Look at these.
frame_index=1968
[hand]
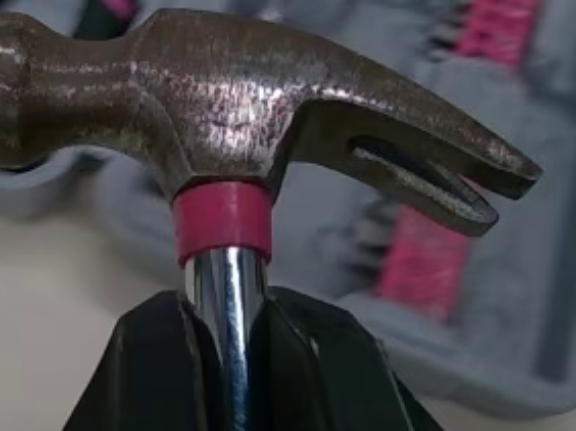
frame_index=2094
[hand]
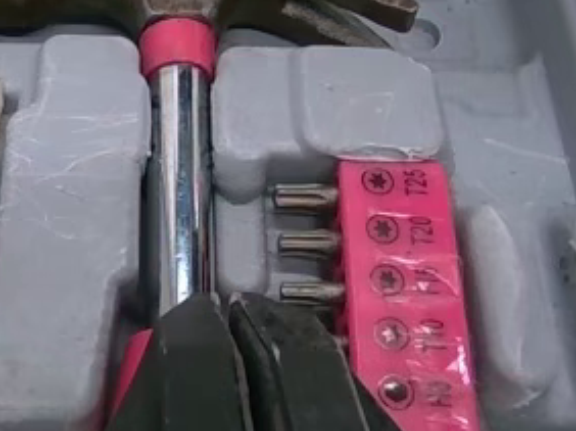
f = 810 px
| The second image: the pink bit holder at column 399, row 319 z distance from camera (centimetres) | 11.0 |
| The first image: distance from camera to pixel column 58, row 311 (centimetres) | 17.9 |
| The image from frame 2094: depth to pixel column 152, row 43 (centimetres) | 12.6 |
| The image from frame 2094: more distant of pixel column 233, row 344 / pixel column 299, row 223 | pixel column 299, row 223 |
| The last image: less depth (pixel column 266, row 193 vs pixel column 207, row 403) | pixel column 207, row 403 |
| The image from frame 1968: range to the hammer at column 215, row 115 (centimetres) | 10.1 |
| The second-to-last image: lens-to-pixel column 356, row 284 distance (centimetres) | 19.5 |
